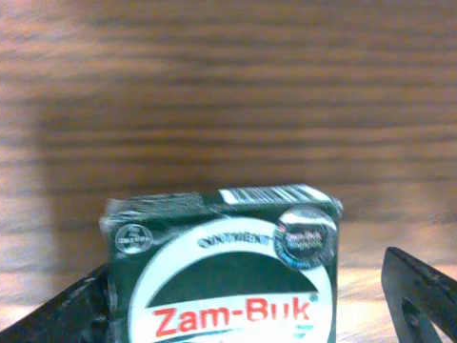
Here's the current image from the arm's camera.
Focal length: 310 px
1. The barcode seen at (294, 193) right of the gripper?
yes
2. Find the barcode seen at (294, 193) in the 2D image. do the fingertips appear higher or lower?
lower
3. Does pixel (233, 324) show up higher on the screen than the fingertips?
no
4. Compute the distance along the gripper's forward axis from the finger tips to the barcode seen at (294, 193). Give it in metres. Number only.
0.010
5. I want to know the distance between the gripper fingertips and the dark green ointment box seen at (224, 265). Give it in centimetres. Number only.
1.7
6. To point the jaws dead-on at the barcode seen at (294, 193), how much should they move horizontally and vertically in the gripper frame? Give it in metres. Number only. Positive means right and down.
(0.016, -0.026)
